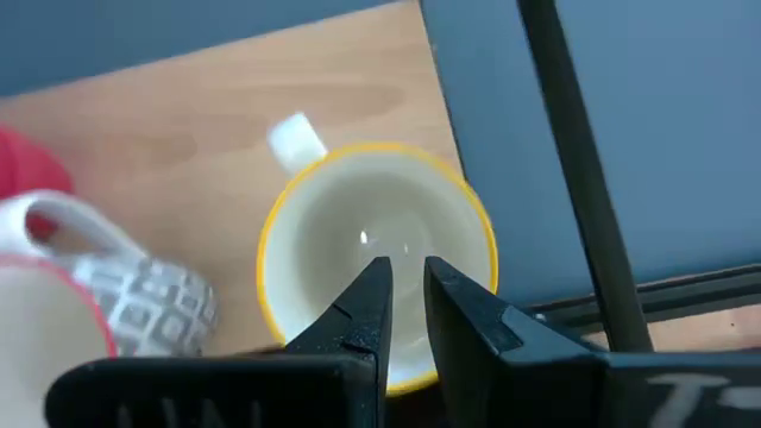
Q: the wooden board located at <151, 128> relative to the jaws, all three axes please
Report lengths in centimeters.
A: 15.5 centimetres left, 2.0 centimetres up and 15.1 centimetres forward.
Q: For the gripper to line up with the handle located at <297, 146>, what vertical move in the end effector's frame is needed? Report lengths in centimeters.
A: 1.0 centimetres up.
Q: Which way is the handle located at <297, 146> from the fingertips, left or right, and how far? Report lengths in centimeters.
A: 6.2 centimetres left.
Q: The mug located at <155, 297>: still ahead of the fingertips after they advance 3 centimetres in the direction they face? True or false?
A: True.
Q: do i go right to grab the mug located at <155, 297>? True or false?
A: False.
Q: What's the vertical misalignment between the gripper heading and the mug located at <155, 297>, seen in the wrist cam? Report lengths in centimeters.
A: 4.8 centimetres down.
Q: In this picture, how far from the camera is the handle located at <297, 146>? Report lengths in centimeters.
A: 24.4 centimetres.
